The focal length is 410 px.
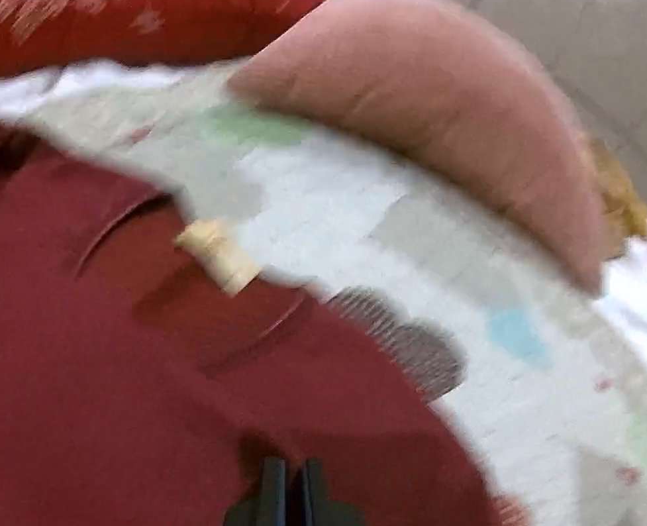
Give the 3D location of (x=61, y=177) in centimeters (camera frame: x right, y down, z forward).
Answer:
(-13.8, -5.5, 18.7)

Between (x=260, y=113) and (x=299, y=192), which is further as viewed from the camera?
(x=260, y=113)

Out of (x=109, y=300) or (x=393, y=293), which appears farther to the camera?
(x=393, y=293)

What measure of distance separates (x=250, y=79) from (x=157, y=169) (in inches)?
4.76

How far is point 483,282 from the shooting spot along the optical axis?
0.273 m

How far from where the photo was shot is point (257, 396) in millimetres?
140

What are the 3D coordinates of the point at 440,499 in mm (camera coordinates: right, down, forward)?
(46, 85, 130)

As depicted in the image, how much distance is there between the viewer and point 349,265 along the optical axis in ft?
0.760

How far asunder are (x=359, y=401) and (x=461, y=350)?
8.7cm

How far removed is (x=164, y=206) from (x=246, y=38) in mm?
374

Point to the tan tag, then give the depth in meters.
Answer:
(218, 254), 0.187 meters

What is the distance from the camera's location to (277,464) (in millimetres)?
100

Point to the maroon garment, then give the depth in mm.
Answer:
(16,426), 92 mm

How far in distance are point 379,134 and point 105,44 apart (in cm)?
30.2

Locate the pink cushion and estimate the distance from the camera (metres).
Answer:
[446,115], 0.327 metres

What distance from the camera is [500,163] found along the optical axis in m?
0.343

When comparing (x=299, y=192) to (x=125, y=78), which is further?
(x=125, y=78)

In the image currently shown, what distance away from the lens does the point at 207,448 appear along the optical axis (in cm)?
10.9

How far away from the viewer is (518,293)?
11.31 inches

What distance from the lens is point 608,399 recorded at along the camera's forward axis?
24.7 centimetres
